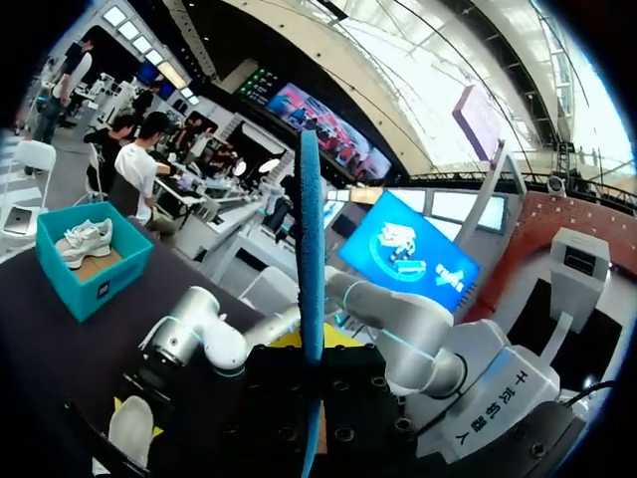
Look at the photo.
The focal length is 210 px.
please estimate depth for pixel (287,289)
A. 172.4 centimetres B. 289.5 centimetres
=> A. 172.4 centimetres
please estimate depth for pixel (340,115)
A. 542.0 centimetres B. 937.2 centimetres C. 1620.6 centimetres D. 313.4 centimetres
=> A. 542.0 centimetres
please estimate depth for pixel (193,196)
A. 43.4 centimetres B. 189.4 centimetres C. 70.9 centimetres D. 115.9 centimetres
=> B. 189.4 centimetres
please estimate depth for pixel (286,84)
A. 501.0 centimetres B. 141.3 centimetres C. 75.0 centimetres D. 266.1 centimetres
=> A. 501.0 centimetres
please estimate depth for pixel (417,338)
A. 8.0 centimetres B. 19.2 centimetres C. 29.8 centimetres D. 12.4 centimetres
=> C. 29.8 centimetres
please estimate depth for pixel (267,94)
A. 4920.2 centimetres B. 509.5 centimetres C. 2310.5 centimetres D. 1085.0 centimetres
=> B. 509.5 centimetres
